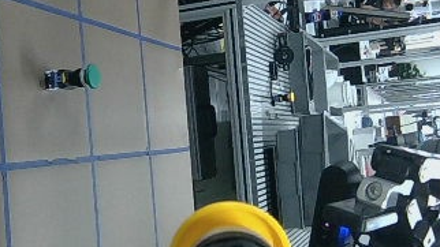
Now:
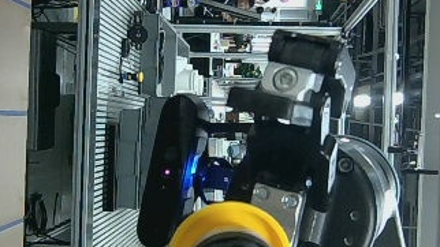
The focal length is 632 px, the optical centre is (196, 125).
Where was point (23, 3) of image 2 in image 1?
[175, 47]
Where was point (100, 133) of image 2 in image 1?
[259, 157]
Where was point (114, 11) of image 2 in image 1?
[258, 37]
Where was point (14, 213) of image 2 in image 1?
hidden
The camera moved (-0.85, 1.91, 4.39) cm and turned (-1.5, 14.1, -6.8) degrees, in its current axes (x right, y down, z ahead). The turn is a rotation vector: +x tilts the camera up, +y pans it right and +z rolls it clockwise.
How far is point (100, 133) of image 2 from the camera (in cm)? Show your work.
Same point in image 1: (259, 157)
Lens distortion: small
With the camera's turn undone = (259, 157) rotated by (1.5, -14.1, 6.8) degrees = (100, 139)
Disparity in y = 139 - 133 = 6 px, too small to triangulate
Estimated depth ~ 194.0 cm
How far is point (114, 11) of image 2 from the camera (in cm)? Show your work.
Same point in image 1: (258, 37)
Lens distortion: small
With the camera's turn undone = (258, 37) rotated by (1.5, -14.1, 6.8) degrees = (113, 18)
Disparity in y = 18 - 11 = 7 px, too small to triangulate
Estimated depth ~ 203.1 cm
